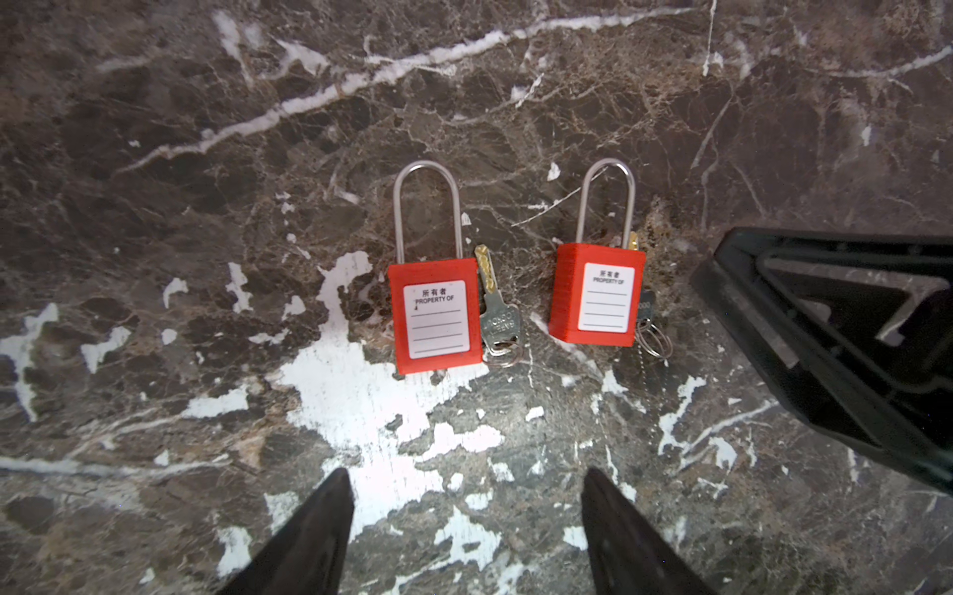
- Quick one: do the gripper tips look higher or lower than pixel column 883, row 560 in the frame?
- higher
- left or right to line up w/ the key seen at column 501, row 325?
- right
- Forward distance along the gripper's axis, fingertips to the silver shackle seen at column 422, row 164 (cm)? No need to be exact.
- about 9 centimetres
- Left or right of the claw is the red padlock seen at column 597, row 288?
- right
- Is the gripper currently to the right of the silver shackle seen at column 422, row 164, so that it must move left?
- yes
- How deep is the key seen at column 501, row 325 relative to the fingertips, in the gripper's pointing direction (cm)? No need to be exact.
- about 8 centimetres
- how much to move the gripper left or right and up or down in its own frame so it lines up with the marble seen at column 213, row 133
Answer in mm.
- left 102 millimetres, then up 83 millimetres
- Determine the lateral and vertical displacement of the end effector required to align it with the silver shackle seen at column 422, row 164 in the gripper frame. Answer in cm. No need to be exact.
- left 2 centimetres, then up 7 centimetres
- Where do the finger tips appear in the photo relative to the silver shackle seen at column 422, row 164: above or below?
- below
